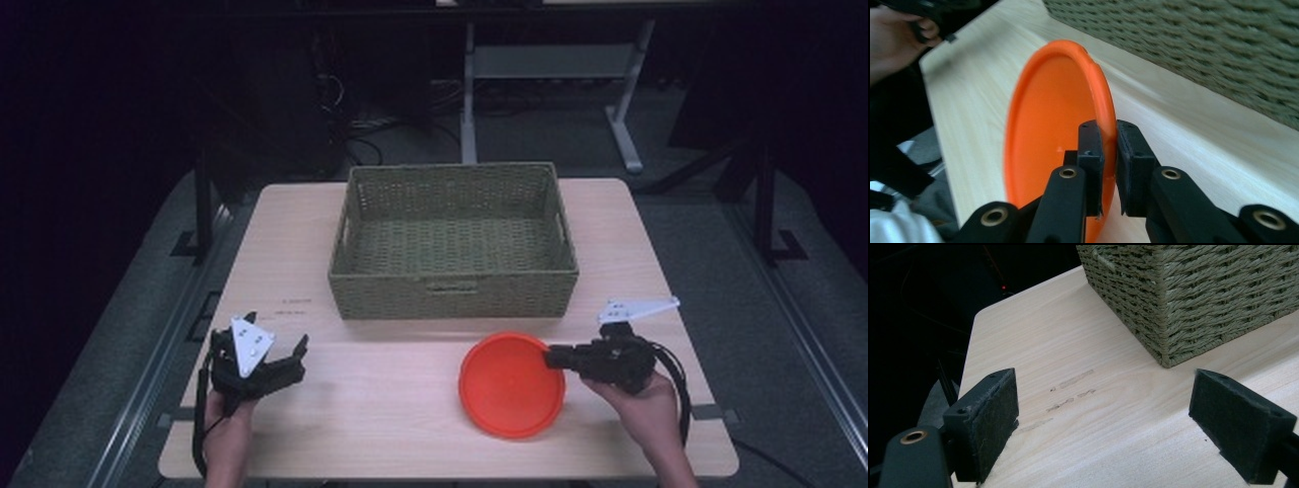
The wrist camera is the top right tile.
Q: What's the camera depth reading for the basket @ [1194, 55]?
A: The camera sees the basket @ [1194, 55] at a depth of 17.8 centimeters.
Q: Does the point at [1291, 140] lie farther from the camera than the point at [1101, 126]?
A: yep
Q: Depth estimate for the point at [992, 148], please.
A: The point at [992, 148] appears at a camera distance of 25.2 centimeters.
